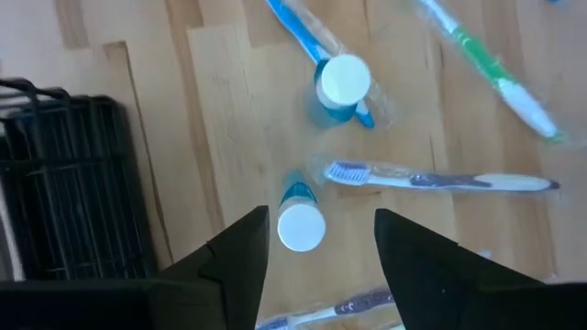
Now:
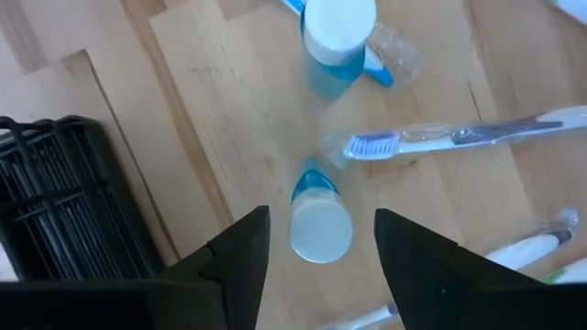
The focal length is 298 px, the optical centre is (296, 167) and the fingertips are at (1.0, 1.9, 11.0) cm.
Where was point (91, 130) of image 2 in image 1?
[116, 111]
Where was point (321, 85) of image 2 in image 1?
[318, 117]
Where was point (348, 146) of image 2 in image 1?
[328, 169]
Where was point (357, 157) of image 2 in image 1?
[334, 179]
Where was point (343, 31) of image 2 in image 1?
[345, 91]
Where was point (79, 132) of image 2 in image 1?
[106, 110]
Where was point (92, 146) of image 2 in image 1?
[114, 124]
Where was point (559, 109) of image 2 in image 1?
[491, 173]
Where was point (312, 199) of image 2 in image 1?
[298, 204]
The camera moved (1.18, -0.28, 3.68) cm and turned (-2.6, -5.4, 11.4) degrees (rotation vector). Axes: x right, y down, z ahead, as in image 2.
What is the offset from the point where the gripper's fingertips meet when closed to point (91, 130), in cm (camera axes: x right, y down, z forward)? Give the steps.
Match in image 1: (116, 111)
Lens distortion: small
With the camera's turn undone = (116, 111) rotated by (2.6, 5.4, -11.4) degrees = (143, 133)
Shift in x = 143 - 91 = 52 px
Pixels from centre = 143 - 296 = -153 px
Depth = (focal length * move right - pixels from centre * move ahead) / shift = (298 * 1.18 - (-153) * 3.68) / 52 = (351.64 - (-563.04)) / 52 = 914.68 / 52 = 17.6 cm
Right of the camera ~ -12.3 cm
Down from the camera ~ -2.2 cm
From the fingertips = (right, down, depth) - fingertips = (-12.3, -2.2, 17.6) - (1.0, 1.9, 11.0) = (-13.3, -4.1, 6.6) cm
Between the fingers? no
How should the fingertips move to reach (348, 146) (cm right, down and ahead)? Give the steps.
Match in image 1: (328, 169)
Lens distortion: small
With the camera's turn undone = (328, 169) rotated by (2.6, 5.4, -11.4) degrees = (355, 146)
Shift in x = 355 - 348 = 7 px, too small to triangulate
Depth ~ 17.3 cm
Right of the camera = (x - centre x) * depth / focal length = (348 - 296) * 17.3 / 298 = 3.0 cm
Down from the camera = (y - centre y) * depth / focal length = (146 - 167) * 17.3 / 298 = -1.2 cm
From the fingertips = (right, down, depth) - fingertips = (3.0, -1.2, 17.3) - (1.0, 1.9, 11.0) = (2.0, -3.1, 6.3) cm
Between the fingers? no
